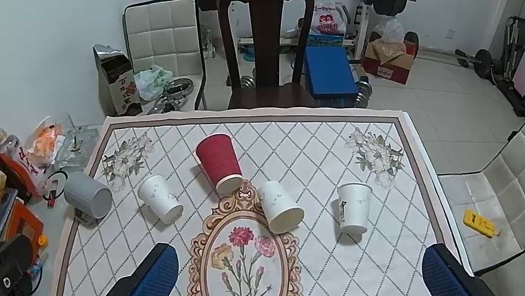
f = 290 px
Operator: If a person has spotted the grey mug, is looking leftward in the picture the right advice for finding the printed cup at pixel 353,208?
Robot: no
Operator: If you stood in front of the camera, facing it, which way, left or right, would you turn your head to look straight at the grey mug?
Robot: right
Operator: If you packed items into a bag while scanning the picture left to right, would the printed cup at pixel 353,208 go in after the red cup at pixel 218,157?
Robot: yes
